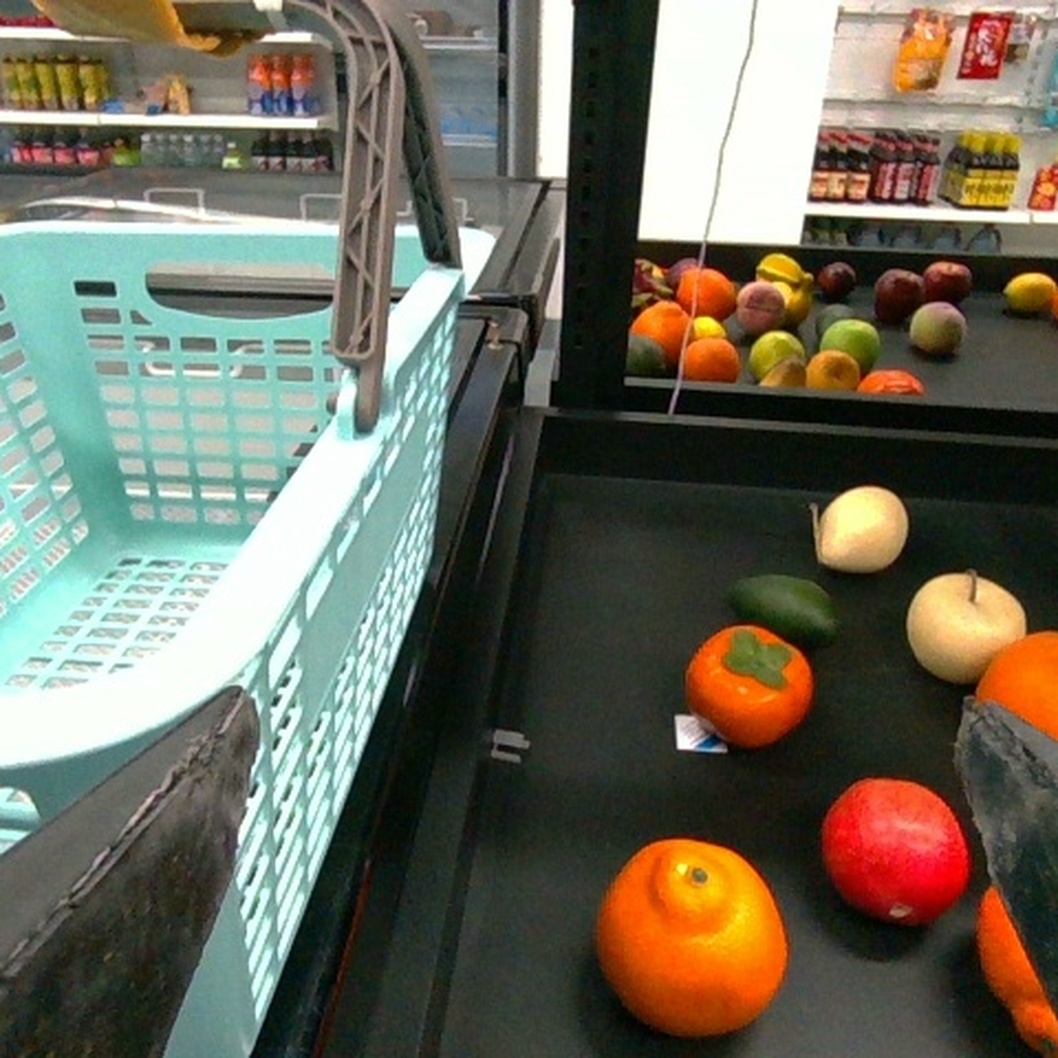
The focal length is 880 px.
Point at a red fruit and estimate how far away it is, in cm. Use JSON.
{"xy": [898, 847], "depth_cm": 48.8}
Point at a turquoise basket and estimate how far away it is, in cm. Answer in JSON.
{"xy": [113, 441], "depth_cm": 51.8}
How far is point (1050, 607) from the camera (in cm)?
79.5
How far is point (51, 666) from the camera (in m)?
0.450
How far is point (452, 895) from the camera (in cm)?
44.9
